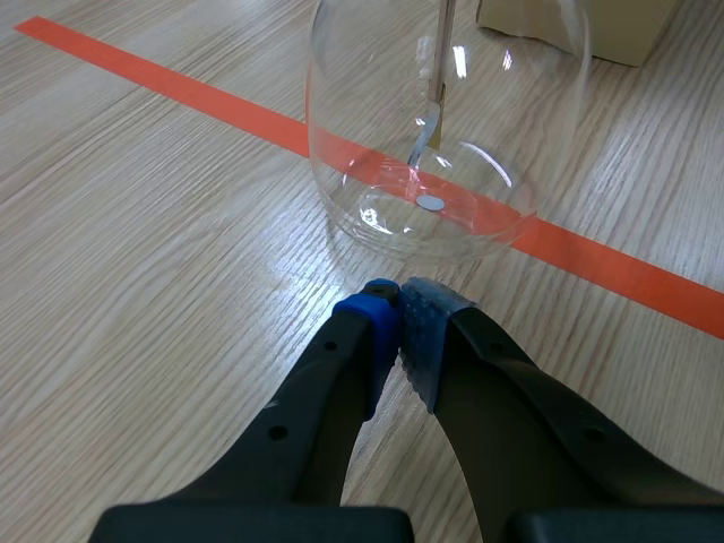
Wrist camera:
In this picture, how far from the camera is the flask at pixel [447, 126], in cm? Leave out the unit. 22.0
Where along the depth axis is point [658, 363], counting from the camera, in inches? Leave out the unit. 5.8
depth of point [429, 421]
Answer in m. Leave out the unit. 0.142
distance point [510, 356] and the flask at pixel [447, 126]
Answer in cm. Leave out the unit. 14.6
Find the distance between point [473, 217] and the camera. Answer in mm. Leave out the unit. 187
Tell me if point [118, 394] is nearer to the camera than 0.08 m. no
